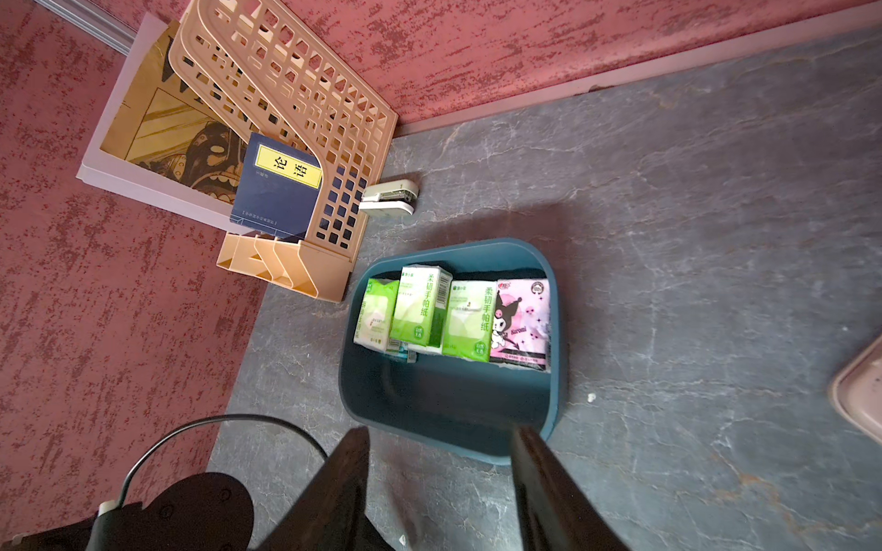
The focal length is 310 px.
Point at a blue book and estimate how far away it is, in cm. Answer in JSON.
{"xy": [280, 182], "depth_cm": 47.5}
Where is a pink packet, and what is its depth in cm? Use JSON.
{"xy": [519, 337], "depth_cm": 26.6}
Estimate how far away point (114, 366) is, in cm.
55.8
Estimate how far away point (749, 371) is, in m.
0.203
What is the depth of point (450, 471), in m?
0.310
